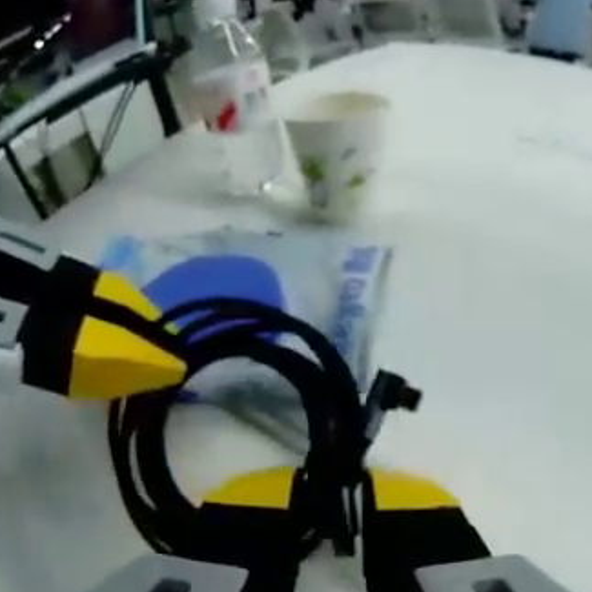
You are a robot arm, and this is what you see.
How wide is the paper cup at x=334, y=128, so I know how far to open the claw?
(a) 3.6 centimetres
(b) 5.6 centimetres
(b) 5.6 centimetres
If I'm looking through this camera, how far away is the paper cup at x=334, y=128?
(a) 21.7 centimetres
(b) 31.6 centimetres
(a) 21.7 centimetres
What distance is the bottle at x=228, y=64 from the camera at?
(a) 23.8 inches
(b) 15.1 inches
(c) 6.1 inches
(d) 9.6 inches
(d) 9.6 inches
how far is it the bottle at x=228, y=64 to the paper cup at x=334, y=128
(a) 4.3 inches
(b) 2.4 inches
(a) 4.3 inches
